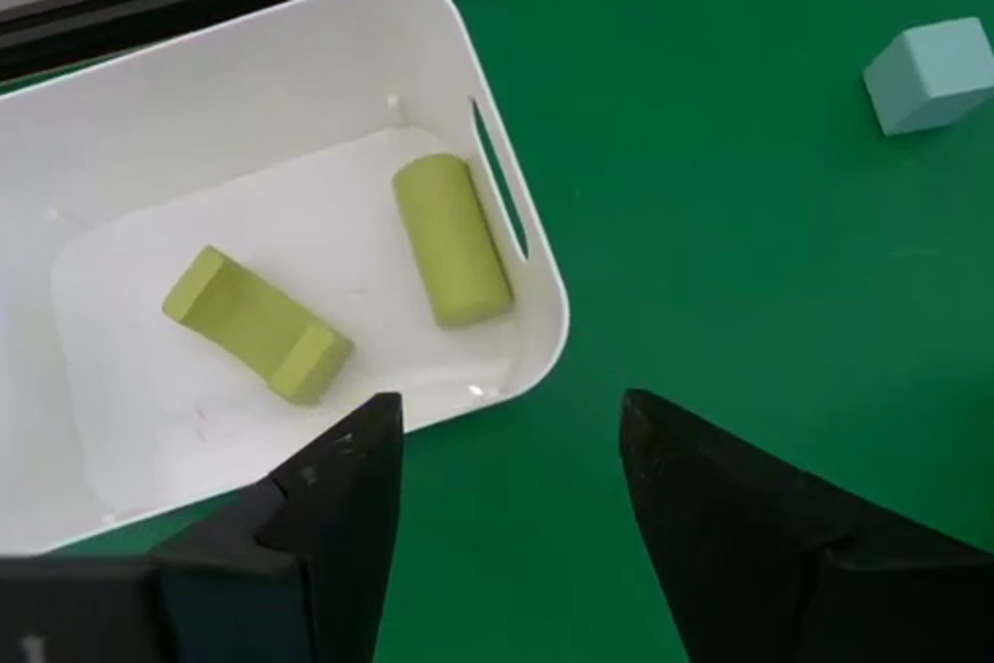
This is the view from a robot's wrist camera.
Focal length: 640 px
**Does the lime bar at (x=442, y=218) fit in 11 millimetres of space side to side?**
No.

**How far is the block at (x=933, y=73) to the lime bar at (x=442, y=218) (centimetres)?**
It comes to 19.1 centimetres.

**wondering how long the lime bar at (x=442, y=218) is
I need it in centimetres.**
My estimate is 6.5 centimetres.

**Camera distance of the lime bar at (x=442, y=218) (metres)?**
About 0.238 metres from the camera.

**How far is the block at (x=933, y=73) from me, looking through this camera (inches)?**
The block at (x=933, y=73) sits about 9.3 inches away.

